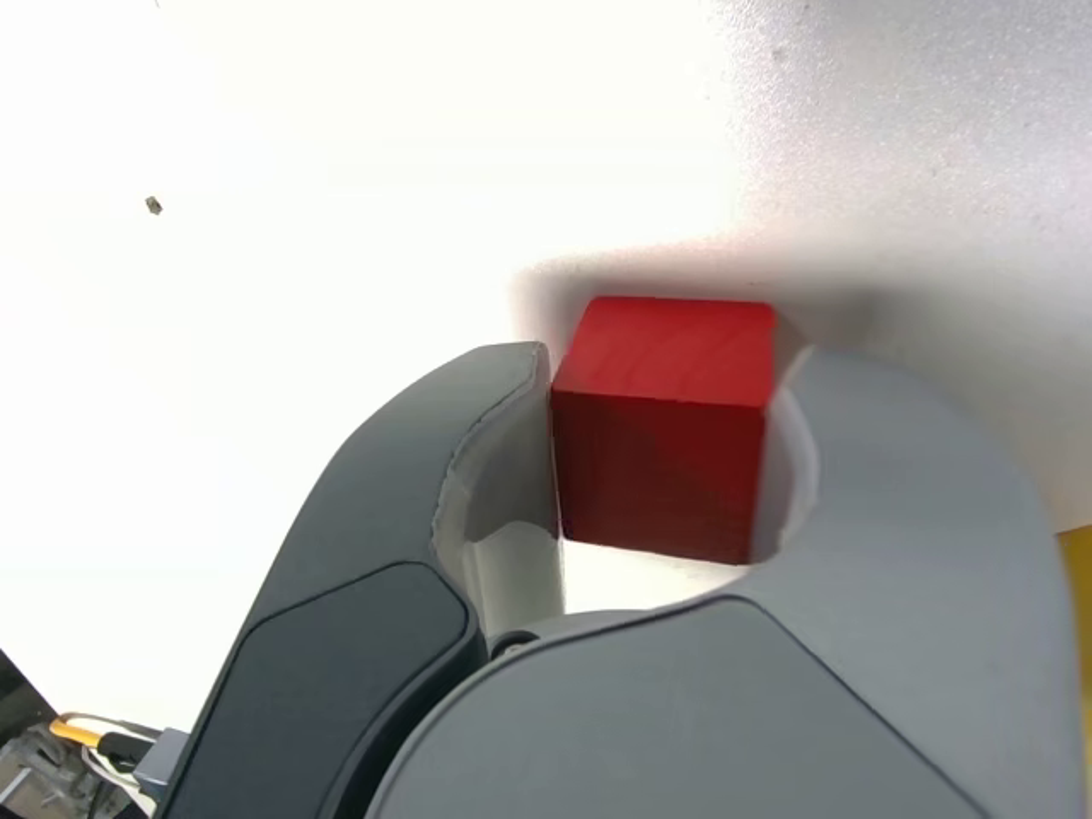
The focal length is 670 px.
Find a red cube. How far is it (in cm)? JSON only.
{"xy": [662, 420], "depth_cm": 11.4}
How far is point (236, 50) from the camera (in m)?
0.142
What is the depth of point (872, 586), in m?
0.062
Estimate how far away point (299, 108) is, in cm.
14.6
